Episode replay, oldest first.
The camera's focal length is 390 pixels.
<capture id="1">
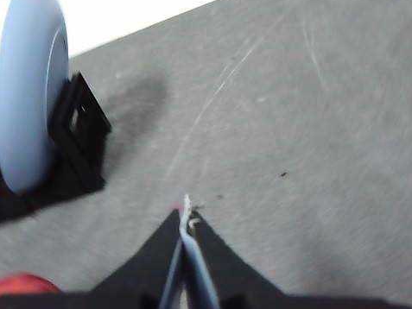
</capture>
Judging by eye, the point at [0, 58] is 27.9 centimetres from the camera.
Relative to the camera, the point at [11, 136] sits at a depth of 29.3 centimetres.
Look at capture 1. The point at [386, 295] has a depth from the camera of 21.6 centimetres.
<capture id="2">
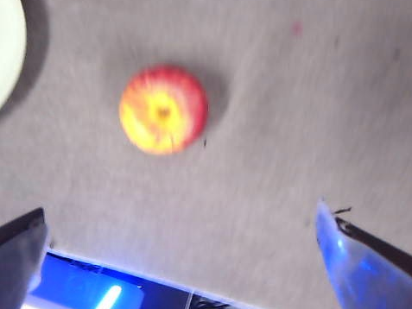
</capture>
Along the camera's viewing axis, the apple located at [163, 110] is 28.9 centimetres out.
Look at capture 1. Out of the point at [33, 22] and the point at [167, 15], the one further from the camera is the point at [167, 15].
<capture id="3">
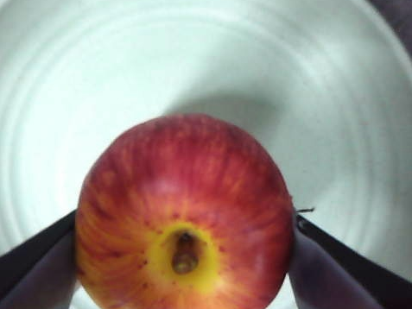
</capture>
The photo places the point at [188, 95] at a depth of 16.7 centimetres.
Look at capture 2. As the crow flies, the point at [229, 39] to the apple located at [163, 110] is 11.2 centimetres.
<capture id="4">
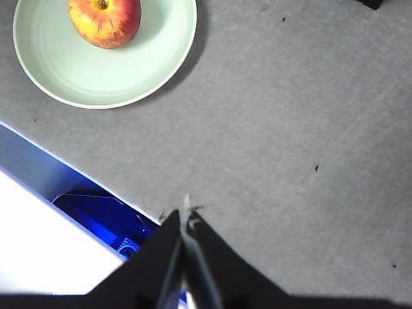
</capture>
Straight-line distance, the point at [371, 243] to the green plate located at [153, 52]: 29.1 centimetres.
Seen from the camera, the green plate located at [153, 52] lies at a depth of 41.6 centimetres.
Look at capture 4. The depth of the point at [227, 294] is 8.0 centimetres.
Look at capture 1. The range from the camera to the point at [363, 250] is 24.0 centimetres.
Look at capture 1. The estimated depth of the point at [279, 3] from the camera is 59.5 centimetres.
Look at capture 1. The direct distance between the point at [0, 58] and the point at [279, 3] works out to 44.2 centimetres.
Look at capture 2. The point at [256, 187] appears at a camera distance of 34.9 centimetres.
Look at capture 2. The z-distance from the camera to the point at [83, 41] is 35.4 centimetres.
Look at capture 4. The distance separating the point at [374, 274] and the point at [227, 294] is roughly 34.6 centimetres.
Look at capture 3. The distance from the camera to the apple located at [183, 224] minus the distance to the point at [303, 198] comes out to -6.1 centimetres.
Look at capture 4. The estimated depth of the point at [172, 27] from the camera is 41.9 centimetres.
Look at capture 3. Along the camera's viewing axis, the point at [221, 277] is 11.0 centimetres out.
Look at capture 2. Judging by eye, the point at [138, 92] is 28.8 centimetres from the camera.
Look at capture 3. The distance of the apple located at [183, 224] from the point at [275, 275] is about 3.0 centimetres.
